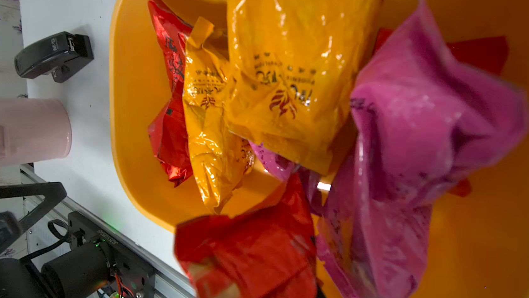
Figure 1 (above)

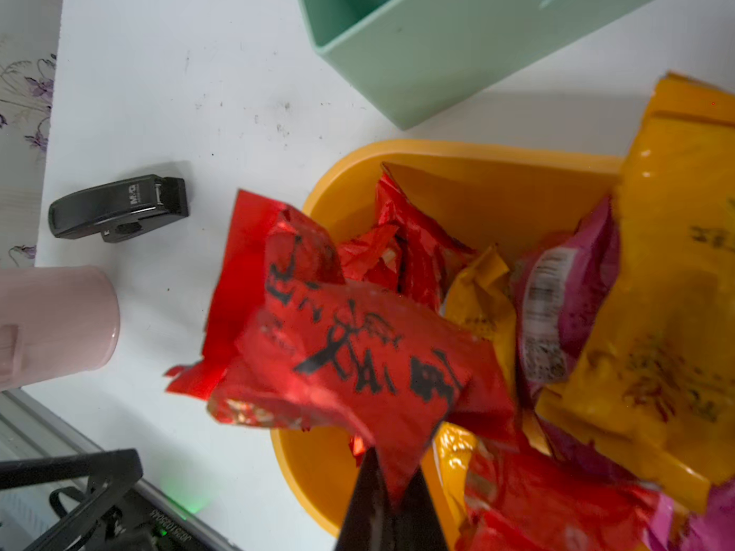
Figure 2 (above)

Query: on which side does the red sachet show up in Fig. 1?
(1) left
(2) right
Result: (1)
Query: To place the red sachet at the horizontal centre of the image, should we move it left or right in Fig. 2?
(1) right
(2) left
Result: (2)
